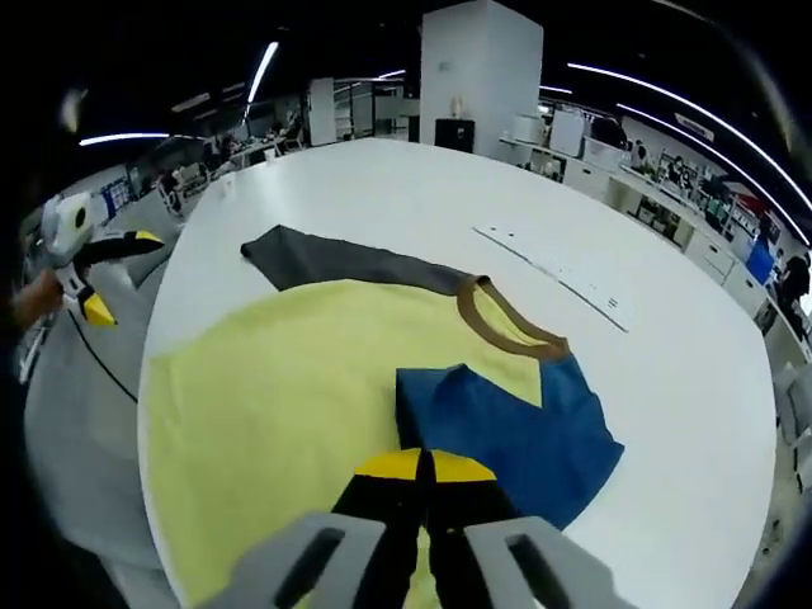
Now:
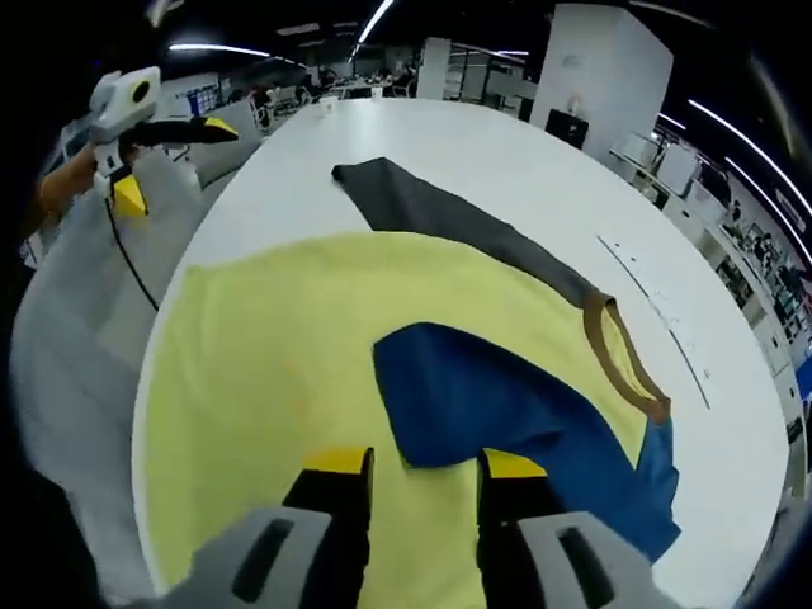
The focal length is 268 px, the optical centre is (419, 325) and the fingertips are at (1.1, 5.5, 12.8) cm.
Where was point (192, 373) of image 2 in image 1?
[177, 435]
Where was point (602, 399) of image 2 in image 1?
[484, 361]
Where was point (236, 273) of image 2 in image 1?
[188, 354]
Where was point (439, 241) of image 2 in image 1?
[325, 284]
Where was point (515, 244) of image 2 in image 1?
[390, 263]
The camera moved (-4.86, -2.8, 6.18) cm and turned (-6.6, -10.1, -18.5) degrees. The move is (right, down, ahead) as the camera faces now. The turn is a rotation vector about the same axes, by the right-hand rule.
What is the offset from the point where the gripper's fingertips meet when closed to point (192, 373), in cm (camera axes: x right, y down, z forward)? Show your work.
Match in image 1: (177, 435)
Lens distortion: too large to triangulate
Estimated depth ≈ 14.9 cm
Right of the camera ≈ -17.6 cm
Down from the camera ≈ 3.7 cm
From the fingertips = (right, down, depth) − fingertips = (-17.6, 3.7, 14.9) − (1.1, 5.5, 12.8) = (-18.7, -1.8, 2.1) cm
Between the fingers? no
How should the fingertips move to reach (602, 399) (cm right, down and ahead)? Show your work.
Match in image 1: (484, 361)
Lens distortion: too large to triangulate
Estimated depth ≈ 16.6 cm
Right of the camera ≈ 14.0 cm
Down from the camera ≈ 5.7 cm
From the fingertips = (right, down, depth) − fingertips = (14.0, 5.7, 16.6) − (1.1, 5.5, 12.8) = (12.9, 0.2, 3.8) cm
Between the fingers? no
